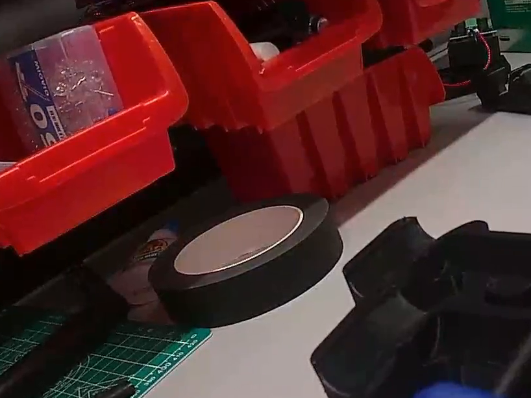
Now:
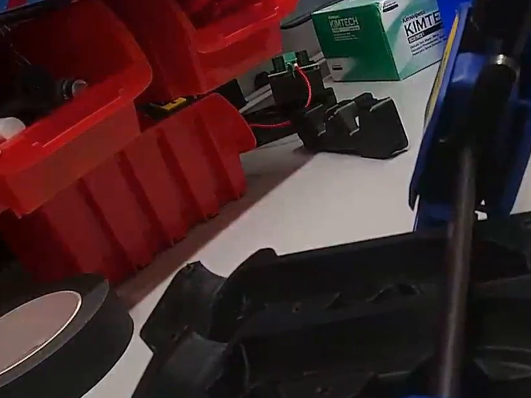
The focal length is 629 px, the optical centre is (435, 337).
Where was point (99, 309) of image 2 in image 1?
[320, 224]
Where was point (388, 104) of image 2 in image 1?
out of view
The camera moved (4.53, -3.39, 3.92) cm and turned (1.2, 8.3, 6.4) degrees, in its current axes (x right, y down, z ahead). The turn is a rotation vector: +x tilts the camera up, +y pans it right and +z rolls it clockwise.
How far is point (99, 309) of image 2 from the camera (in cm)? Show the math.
In image 1: (320, 224)
Lens distortion: too large to triangulate
Estimated depth ≈ 29.4 cm
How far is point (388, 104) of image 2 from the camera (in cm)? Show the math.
In image 1: out of view, so can't triangulate
Estimated depth ≈ 40.6 cm
